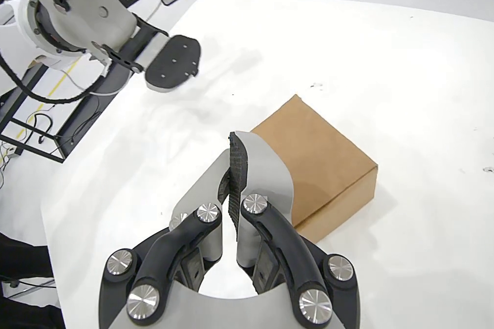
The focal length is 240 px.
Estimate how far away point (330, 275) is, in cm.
6.8
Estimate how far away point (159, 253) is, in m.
0.073
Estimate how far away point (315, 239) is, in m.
0.196
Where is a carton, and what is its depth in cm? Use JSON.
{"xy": [329, 155], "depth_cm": 16.8}
